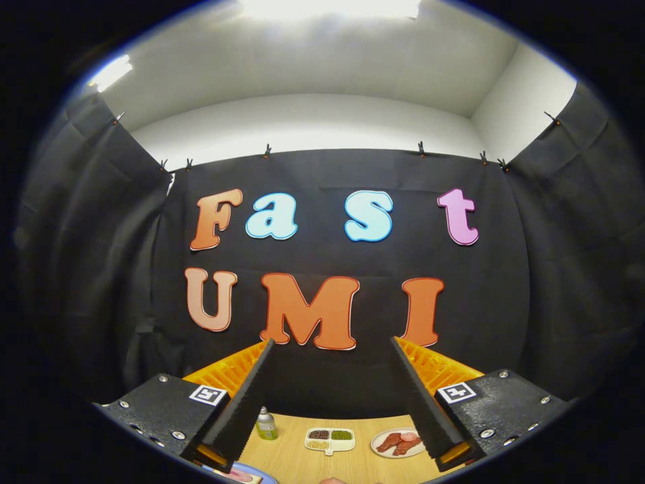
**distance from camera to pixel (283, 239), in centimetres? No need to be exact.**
Its depth is about 84 cm.

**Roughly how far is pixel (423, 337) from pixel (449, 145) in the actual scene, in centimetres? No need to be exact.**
Just about 171 cm.

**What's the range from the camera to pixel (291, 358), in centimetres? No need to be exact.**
Roughly 71 cm.

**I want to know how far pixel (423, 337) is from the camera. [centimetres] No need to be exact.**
The camera is 66 cm from pixel (423, 337).

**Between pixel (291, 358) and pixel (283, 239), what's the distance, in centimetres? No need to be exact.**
Looks like 52 cm.

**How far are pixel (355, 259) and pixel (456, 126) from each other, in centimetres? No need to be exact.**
roughly 197 cm

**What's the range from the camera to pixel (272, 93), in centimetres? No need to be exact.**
I'd say 167 cm.

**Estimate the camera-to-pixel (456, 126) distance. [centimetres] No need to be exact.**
156 cm.

